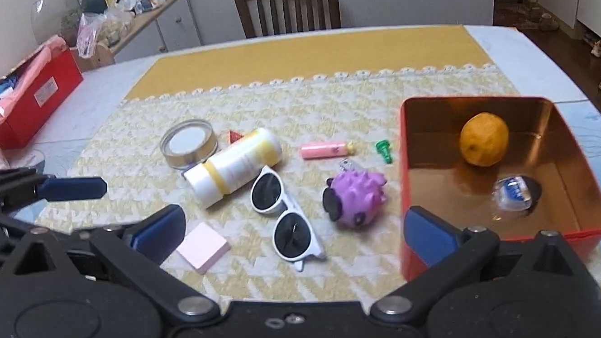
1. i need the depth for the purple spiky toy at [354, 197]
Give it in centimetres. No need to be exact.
28
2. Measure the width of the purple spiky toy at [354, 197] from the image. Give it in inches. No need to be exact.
2
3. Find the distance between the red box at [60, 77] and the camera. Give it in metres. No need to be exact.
0.68
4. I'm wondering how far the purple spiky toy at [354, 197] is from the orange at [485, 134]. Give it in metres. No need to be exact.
0.14
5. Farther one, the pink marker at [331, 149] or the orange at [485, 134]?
pink marker
